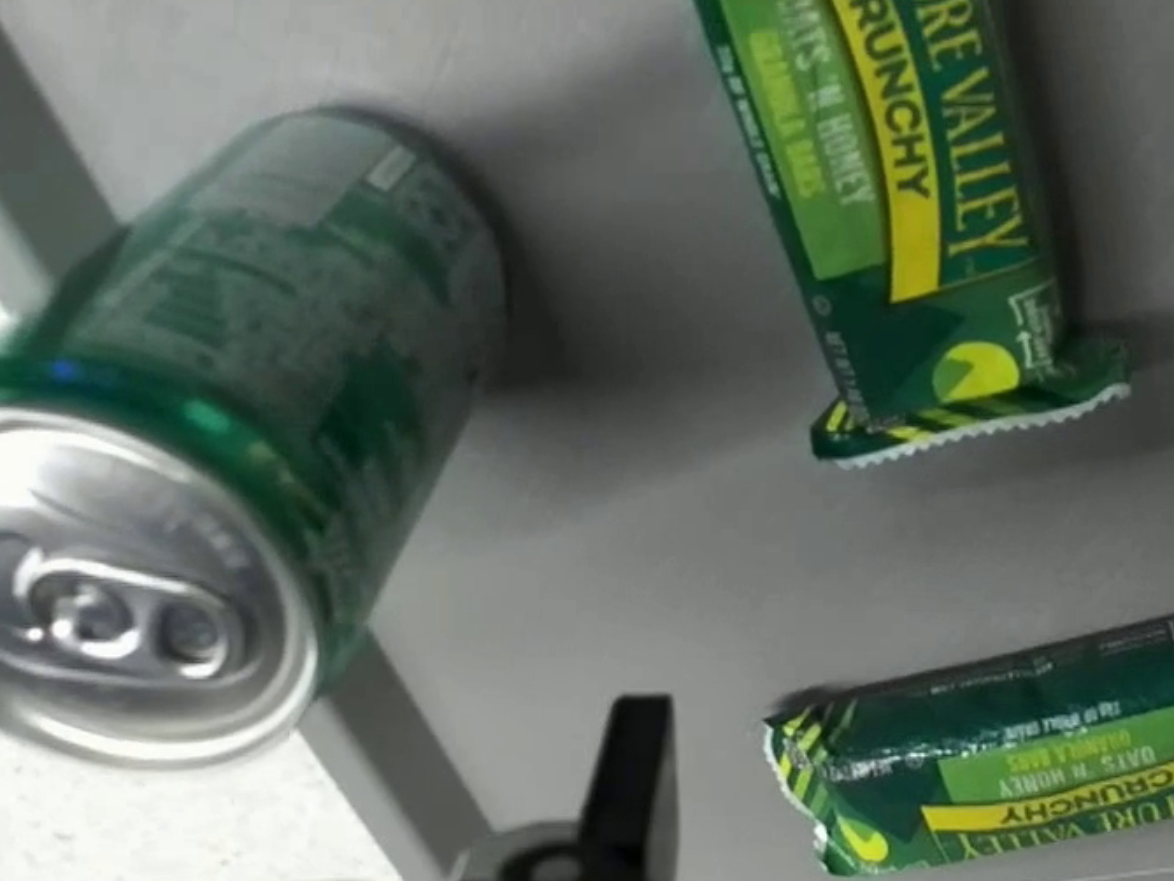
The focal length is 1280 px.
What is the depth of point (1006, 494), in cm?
25.4
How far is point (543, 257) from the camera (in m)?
0.232
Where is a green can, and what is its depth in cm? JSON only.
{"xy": [139, 501], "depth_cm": 14.4}
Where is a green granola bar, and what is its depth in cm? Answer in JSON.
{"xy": [864, 58], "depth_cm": 18.5}
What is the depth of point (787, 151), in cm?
19.5
